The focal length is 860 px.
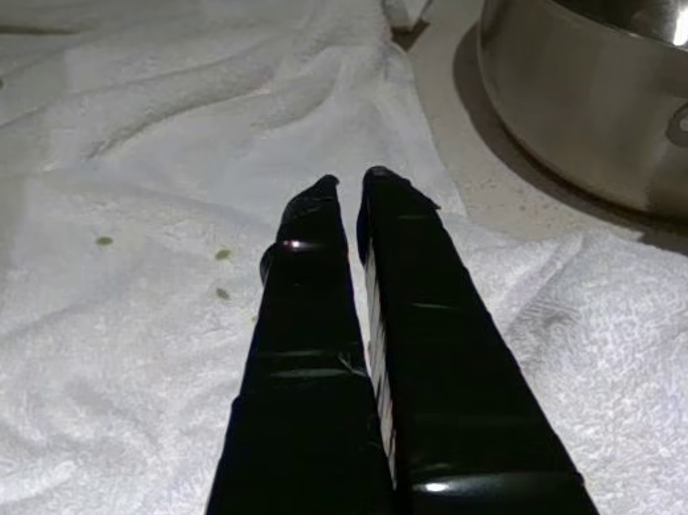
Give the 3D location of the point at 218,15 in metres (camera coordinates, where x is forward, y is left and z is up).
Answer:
(0.563, 0.086, 0.160)

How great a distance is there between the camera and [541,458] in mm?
77

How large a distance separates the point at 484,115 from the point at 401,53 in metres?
0.073

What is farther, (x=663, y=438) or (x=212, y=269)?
(x=212, y=269)

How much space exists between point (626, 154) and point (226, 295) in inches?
8.37

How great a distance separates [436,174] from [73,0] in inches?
11.24

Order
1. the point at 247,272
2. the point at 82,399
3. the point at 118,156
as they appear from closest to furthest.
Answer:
the point at 82,399 < the point at 247,272 < the point at 118,156

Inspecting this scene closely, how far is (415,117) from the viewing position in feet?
1.739

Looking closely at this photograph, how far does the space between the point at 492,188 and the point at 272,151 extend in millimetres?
127

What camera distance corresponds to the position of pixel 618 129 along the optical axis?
434 mm

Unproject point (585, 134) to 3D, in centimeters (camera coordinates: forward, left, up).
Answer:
(44.8, -12.1, 6.3)

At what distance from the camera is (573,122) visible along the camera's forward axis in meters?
0.449

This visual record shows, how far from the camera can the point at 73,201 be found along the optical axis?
452 millimetres

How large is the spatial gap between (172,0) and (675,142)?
331mm

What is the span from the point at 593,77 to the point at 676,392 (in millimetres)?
178

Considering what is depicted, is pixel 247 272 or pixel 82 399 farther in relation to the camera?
pixel 247 272

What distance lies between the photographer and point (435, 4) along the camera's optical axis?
0.623 m

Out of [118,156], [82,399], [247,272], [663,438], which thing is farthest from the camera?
[118,156]

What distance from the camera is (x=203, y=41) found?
0.545 m

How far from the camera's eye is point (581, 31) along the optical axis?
41.5cm

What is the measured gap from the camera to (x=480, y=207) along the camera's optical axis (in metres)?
0.480

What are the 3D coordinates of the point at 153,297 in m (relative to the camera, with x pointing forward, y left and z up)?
(0.409, 0.093, -0.019)

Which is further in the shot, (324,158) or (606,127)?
(324,158)
